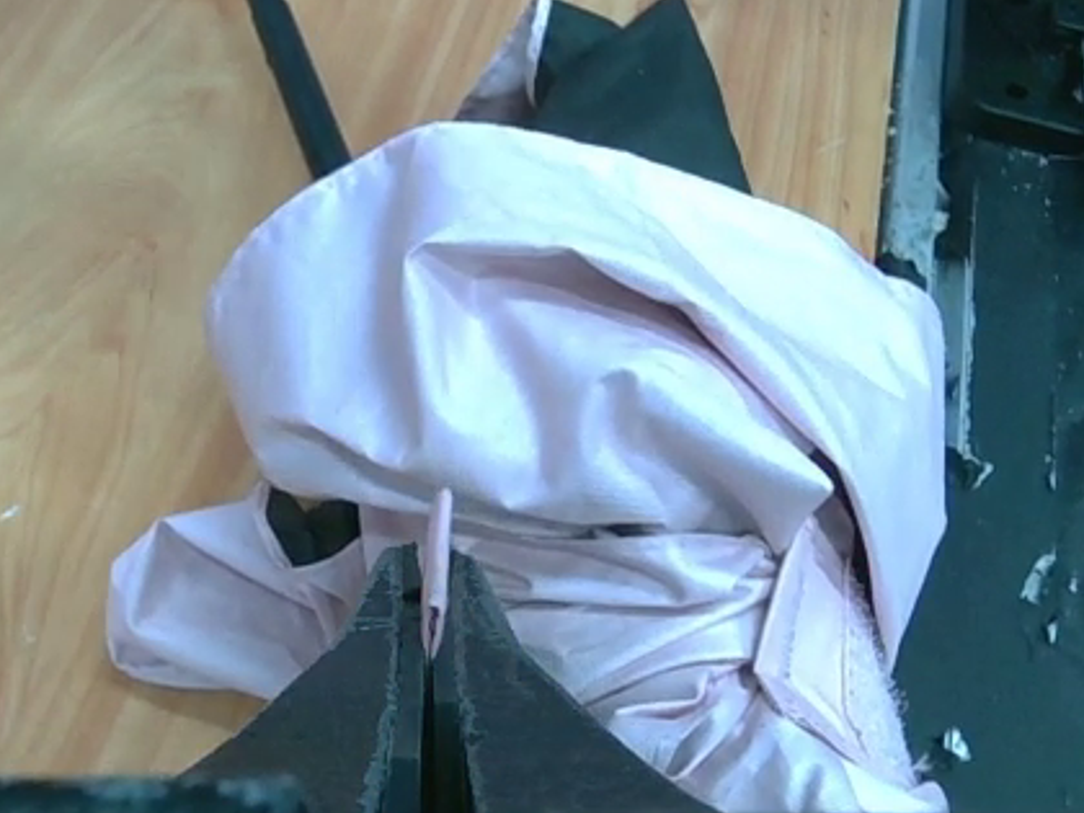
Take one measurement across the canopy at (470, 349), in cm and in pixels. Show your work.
Real size ≈ 10.8 cm
Opposite edges: (212, 291), (942, 457)
Size in the image = √((942 - 212)² + (457 - 291)²) = 749 px
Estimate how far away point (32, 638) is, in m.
0.204
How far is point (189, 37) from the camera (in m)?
0.291
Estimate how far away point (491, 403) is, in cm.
14.5
